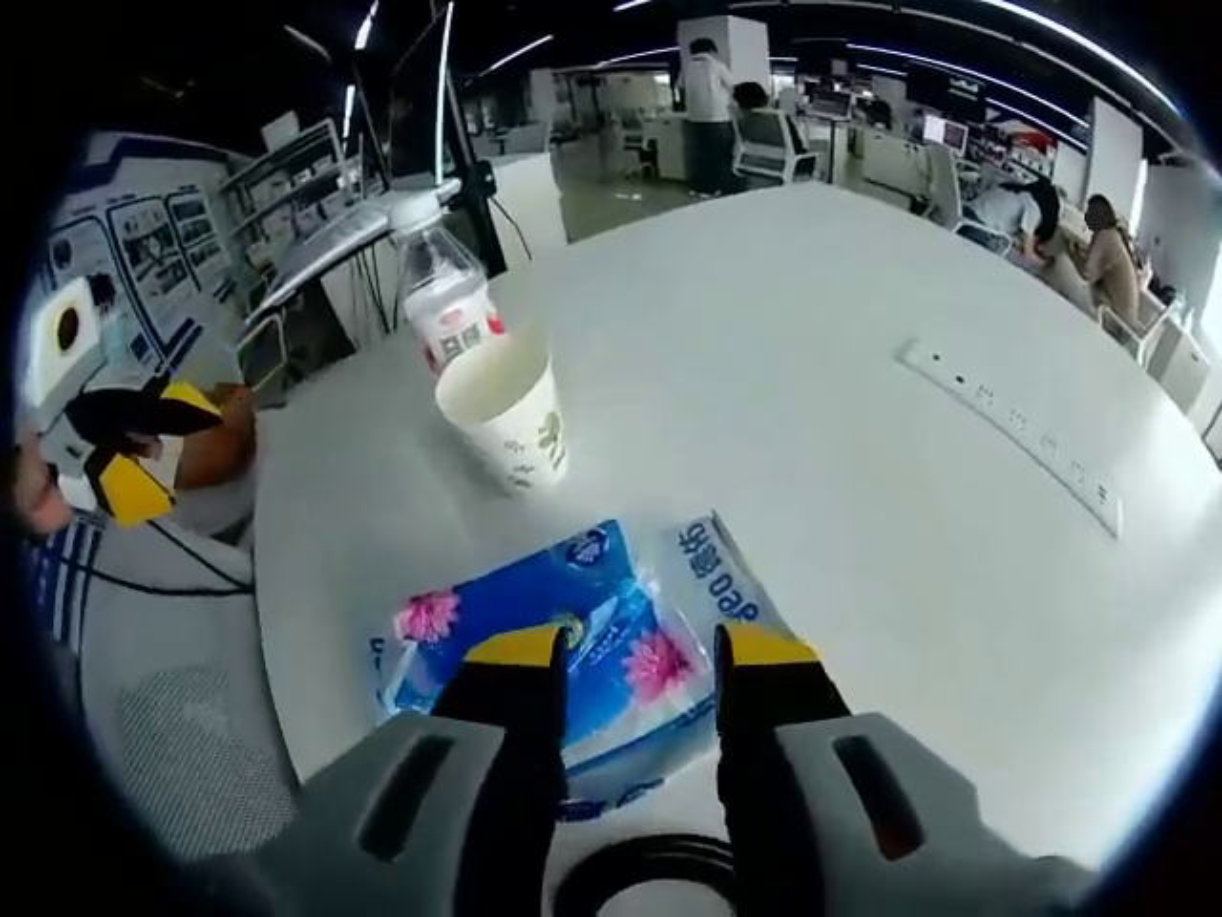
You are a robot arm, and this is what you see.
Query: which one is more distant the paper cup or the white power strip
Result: the white power strip
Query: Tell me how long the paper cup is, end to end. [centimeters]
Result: 9.1 cm
